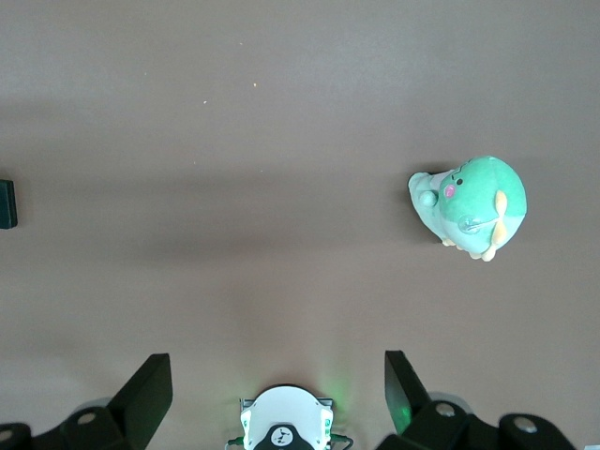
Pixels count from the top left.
<question>How do the surface at (374, 422) and the surface at (103, 27) compare, which is closer to the camera?</question>
<answer>surface at (103, 27)</answer>
<question>How much distance separates the camera from the surface at (393, 340) (cm)? Roughly is fine. Number only.</question>
<answer>69</answer>
<question>Can you tell me which is farther away, the surface at (449, 29) or the surface at (547, 436)?</question>
<answer>surface at (449, 29)</answer>
